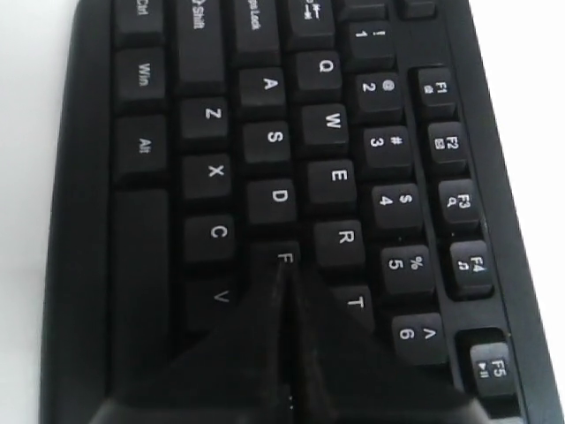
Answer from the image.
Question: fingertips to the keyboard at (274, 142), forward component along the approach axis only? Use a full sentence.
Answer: Moving straight along its axis, the tool tip reaches the level of the keyboard at (274, 142) after 3.2 centimetres.

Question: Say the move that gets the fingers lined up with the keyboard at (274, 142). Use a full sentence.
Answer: You point straight at the keyboard at (274, 142) after moving 0.3 centimetres left and 4.1 centimetres up.

